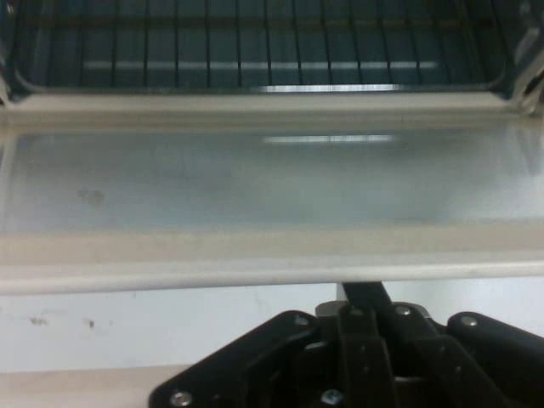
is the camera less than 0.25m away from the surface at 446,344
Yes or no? Yes
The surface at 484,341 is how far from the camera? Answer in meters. 0.127
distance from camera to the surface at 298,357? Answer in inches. 5.0
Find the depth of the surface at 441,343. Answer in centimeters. 11.4
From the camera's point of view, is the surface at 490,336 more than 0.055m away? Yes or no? Yes
